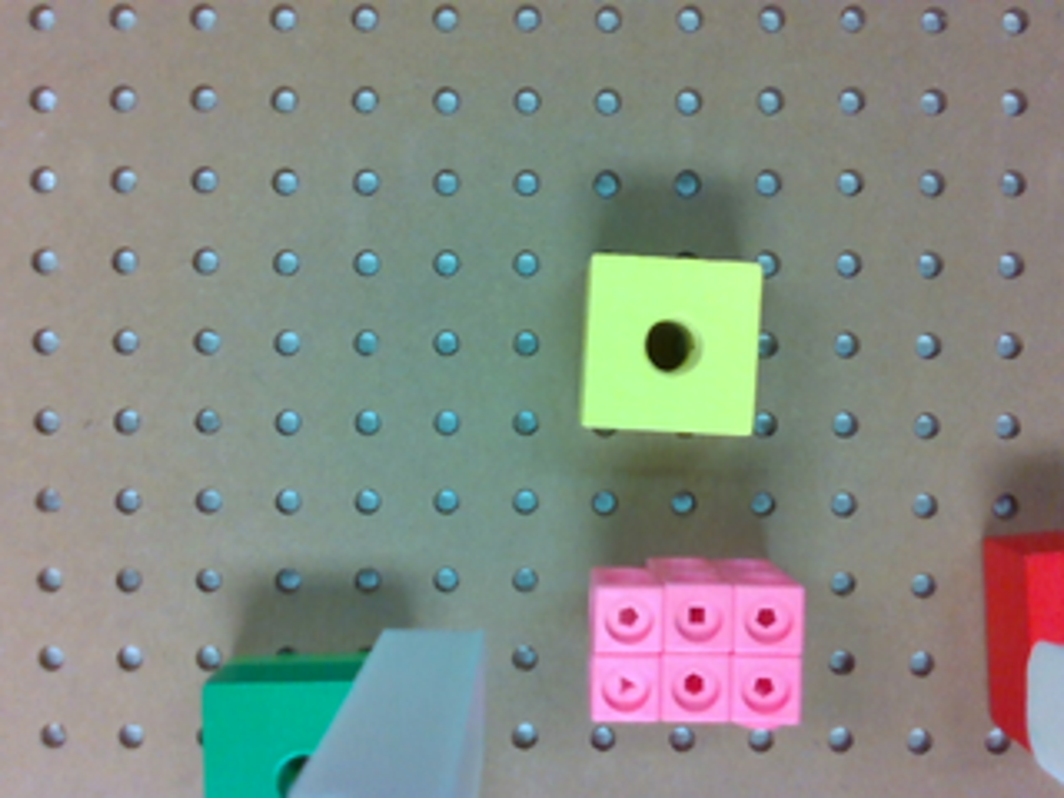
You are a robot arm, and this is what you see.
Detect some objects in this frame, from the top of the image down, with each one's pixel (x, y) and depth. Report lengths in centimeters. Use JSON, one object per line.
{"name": "yellow-green block", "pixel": [669, 344], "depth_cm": 32.3}
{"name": "red block", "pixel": [1022, 573], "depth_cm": 30.1}
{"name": "pink block", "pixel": [623, 603], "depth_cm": 28.6}
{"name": "pink block", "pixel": [769, 603], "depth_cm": 28.8}
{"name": "pink block", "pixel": [699, 606], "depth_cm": 29.1}
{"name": "pink block", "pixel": [693, 686], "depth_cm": 29.3}
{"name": "pink block", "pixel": [623, 686], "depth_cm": 28.9}
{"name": "pink block", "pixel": [766, 693], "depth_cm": 29.4}
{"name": "green block", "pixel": [264, 719], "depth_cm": 30.1}

